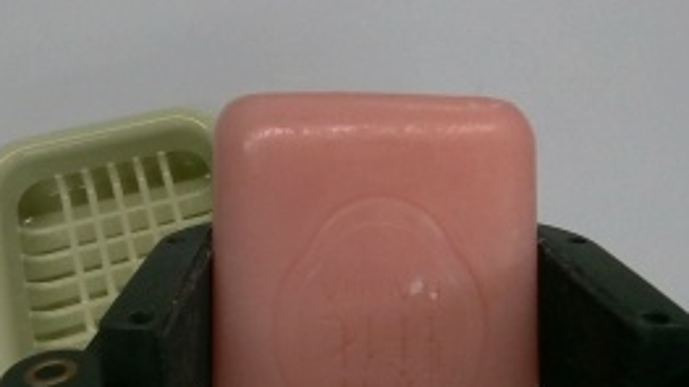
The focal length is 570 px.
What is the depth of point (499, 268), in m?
0.084
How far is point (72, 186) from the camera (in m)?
0.191
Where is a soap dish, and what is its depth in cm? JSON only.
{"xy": [87, 189], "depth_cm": 19.2}
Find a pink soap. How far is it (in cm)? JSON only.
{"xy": [375, 210], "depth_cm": 8.3}
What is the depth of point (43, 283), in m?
0.176
